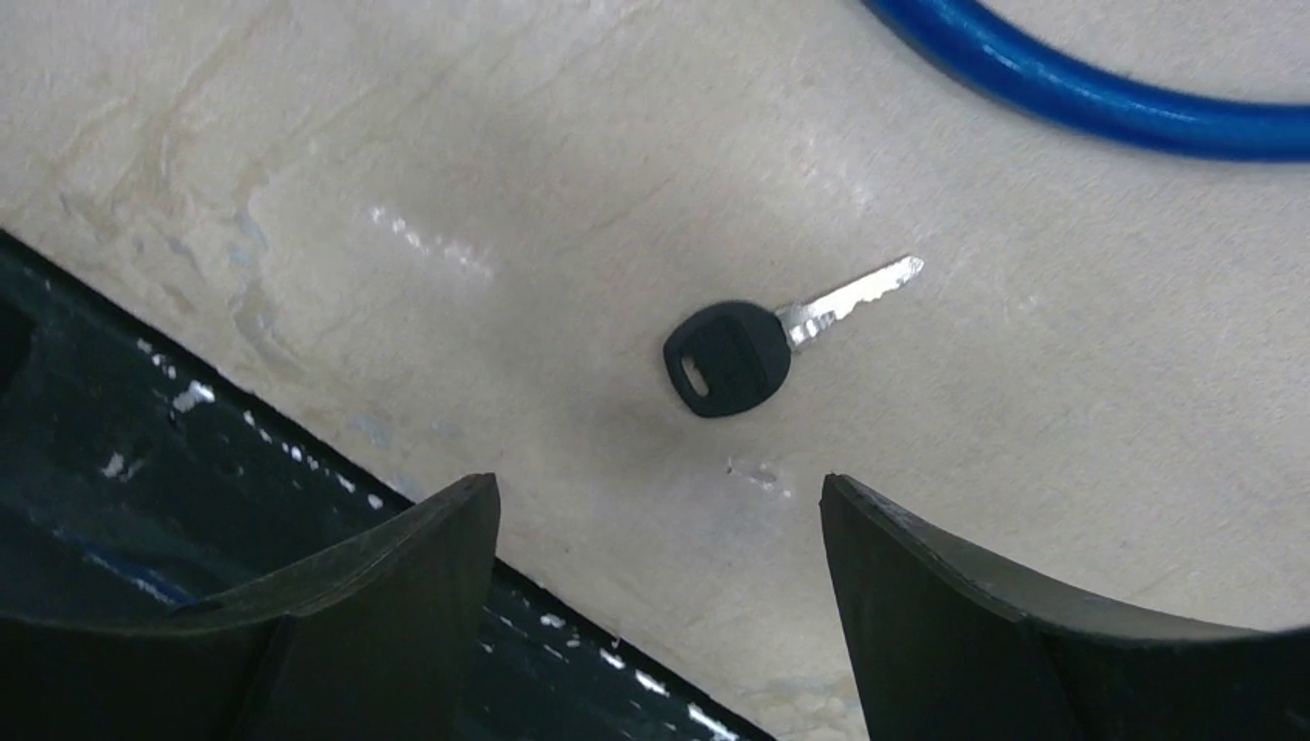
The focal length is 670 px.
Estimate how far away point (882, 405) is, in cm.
16.6
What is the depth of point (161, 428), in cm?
17.2
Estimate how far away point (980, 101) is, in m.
0.14
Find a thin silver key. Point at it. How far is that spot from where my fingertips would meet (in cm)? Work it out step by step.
Where the fingertips would meet: pixel (658, 498), depth ≈ 14.8 cm
Thin silver key: pixel (807, 317), depth ≈ 15.9 cm
Ahead = object depth − fingertip depth = 15.9 − 14.8 = 1.1 cm
Right of the fingertips ≈ 3.5 cm
Down from the fingertips ≈ -4.1 cm
Straight-line distance = √(ahead² + right² + down²) = √(1.1² + 3.5² + (-4.1)²) = 5.5 cm
